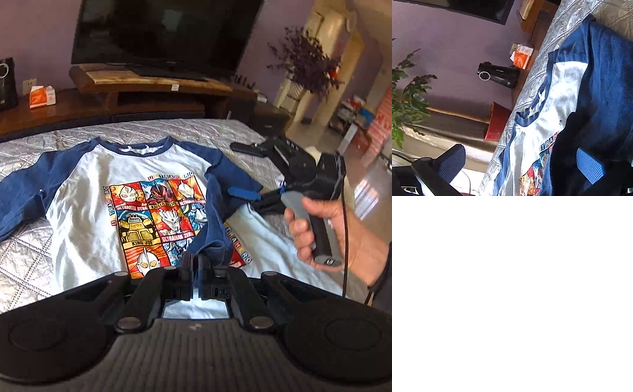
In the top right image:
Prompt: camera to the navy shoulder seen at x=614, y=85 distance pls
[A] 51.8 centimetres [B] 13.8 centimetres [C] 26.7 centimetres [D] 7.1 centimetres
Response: B

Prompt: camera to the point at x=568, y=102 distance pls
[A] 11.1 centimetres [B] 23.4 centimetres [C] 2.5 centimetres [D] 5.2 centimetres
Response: B

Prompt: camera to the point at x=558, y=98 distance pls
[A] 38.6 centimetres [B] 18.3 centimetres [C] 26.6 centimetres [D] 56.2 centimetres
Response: C

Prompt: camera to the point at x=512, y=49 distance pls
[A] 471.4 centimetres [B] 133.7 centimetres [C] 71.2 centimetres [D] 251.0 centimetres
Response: B

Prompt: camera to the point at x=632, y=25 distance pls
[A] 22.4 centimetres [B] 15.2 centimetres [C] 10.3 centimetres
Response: B

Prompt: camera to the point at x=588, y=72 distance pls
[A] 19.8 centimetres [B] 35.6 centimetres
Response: A

